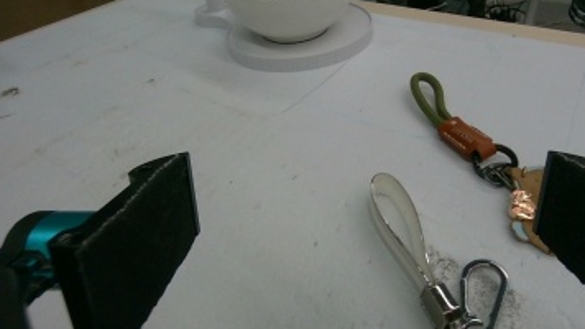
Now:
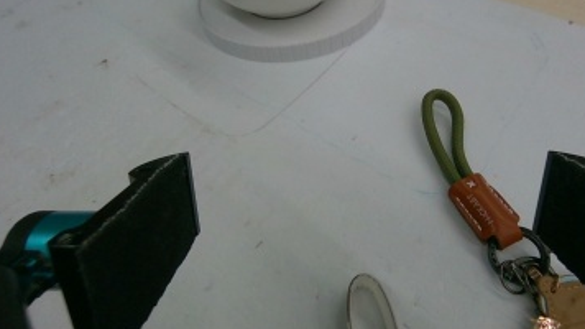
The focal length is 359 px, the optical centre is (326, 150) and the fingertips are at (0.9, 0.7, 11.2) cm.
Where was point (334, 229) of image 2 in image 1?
[353, 163]
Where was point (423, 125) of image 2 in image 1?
[412, 95]
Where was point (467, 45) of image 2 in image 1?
[439, 52]
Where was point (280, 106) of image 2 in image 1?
[299, 96]
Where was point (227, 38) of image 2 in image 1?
[253, 55]
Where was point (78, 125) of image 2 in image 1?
[134, 119]
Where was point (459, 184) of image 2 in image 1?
[445, 124]
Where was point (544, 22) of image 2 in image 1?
[494, 36]
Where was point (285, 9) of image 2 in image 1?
[299, 32]
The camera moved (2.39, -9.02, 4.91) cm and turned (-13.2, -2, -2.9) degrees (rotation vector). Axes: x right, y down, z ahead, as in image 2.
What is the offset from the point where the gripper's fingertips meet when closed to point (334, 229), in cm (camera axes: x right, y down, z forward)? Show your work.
Same point in image 1: (353, 163)
Lens distortion: small
With the camera's turn undone = (353, 163) rotated by (13.2, 2, 2.9) degrees = (368, 81)
Disparity in y = 81 - 229 = -148 px
Pixels from centre = 81 - 150 = -69 px
Depth = (focal length * move down - pixels from centre * move ahead) / disparity = (359 * (-9.02) - (-69) * 4.91) / (-148) = (-3238.18 - (-338.79)) / (-148) = -2899.39 / (-148) = 19.6 cm
Right of the camera = (x - centre x) * depth / focal length = (334 - 326) * 19.6 / 359 = 0.4 cm
Down from the camera = (y - centre y) * depth / focal length = (229 - 150) * 19.6 / 359 = 4.3 cm
Offset = (right, down, depth) - fingertips = (0.4, 4.3, 19.6) - (0.9, 0.7, 11.2) = (-0.5, 3.6, 8.4) cm
Would closing now pinch that exact spot? no
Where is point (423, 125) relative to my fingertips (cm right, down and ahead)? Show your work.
Same point in image 1: (412, 95)
Lens distortion: small
With the camera's turn undone = (412, 95) rotated by (13.2, 2, 2.9) degrees = (436, 10)
Disparity in y = 10 - 125 = -115 px
Pixels from centre = 10 - 150 = -140 px
Depth = (focal length * move down - pixels from centre * move ahead) / disparity = (359 * (-9.02) - (-140) * 4.91) / (-115) = (-3238.18 - (-687.4)) / (-115) = -2550.78 / (-115) = 22.2 cm
Right of the camera = (x - centre x) * depth / focal length = (423 - 326) * 22.2 / 359 = 6.0 cm
Down from the camera = (y - centre y) * depth / focal length = (125 - 150) * 22.2 / 359 = -1.5 cm
Offset = (right, down, depth) - fingertips = (6.0, -1.5, 22.2) - (0.9, 0.7, 11.2) = (5.1, -2.2, 11.0) cm
Would closing now pinch that exact spot? no
